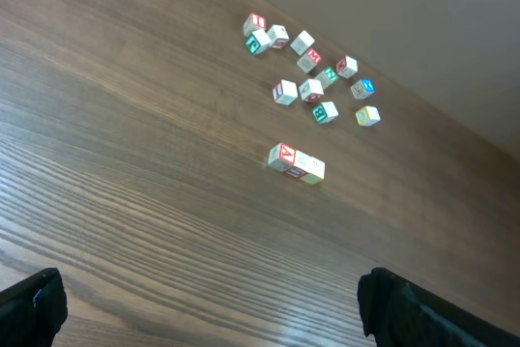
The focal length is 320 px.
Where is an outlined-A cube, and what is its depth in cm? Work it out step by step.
Position in the image: (284, 91)
Edges: (273, 92), (297, 92)
Size in the image = 297 - 273 = 24 px
True size ≈ 4.2 cm
Depth = focal length × true size / size in the image = 320 × 4.2 / 24 = 56.0 cm
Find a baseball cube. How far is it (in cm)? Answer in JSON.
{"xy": [256, 21], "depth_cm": 57.3}
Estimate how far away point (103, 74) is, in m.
0.438
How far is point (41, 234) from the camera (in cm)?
33.9
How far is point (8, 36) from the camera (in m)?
0.400
